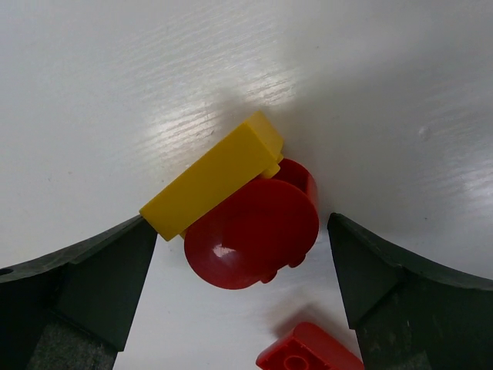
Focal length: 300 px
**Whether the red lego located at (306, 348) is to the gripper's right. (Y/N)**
Y.

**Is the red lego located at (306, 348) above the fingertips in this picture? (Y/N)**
N.

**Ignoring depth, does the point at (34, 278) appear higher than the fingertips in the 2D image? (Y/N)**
N.

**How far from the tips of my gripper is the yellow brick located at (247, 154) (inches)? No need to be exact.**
~2 inches.

